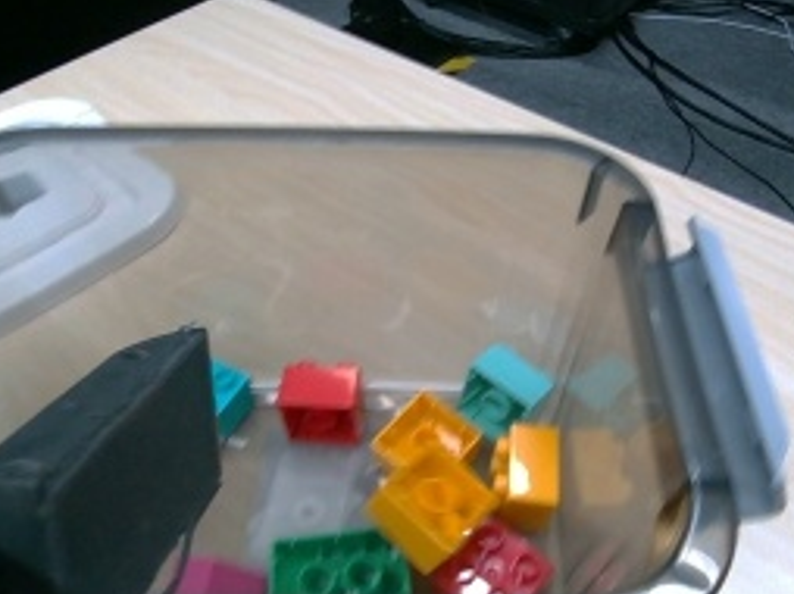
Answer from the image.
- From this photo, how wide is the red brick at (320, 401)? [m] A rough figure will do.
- Roughly 0.03 m
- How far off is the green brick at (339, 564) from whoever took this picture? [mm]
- Roughly 245 mm
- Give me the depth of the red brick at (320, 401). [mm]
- Roughly 273 mm
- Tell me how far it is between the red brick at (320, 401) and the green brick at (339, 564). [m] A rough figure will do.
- Roughly 0.06 m
